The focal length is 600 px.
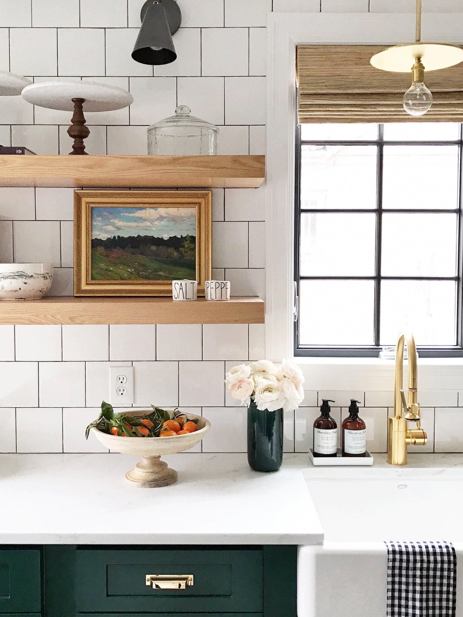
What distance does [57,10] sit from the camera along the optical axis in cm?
189

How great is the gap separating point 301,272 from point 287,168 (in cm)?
36

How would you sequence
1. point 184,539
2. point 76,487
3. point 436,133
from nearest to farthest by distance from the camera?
1. point 184,539
2. point 76,487
3. point 436,133

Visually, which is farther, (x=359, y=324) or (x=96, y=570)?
(x=359, y=324)

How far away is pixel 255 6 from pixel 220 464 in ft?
4.80

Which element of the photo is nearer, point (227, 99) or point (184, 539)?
point (184, 539)

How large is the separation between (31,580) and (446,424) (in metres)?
1.36

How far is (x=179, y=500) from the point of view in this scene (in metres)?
1.62

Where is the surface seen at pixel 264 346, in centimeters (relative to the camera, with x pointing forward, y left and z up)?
(200, -11, -13)

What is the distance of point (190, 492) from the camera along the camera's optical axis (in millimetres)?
1674

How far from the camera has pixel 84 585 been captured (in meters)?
1.45

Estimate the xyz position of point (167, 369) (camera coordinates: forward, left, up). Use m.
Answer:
(1.99, 0.21, -0.20)

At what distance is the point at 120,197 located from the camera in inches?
75.4

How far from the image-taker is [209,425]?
1750 millimetres

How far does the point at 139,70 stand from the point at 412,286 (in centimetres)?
116

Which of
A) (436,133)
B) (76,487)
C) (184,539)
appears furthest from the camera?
(436,133)

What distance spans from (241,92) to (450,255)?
897mm

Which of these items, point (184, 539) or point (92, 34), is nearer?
point (184, 539)

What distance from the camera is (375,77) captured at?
1.90 meters

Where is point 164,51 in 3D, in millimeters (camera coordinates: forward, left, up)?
(1778, 198, 764)

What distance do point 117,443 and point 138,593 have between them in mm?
382

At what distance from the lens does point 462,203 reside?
2061mm

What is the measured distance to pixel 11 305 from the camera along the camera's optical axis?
166cm
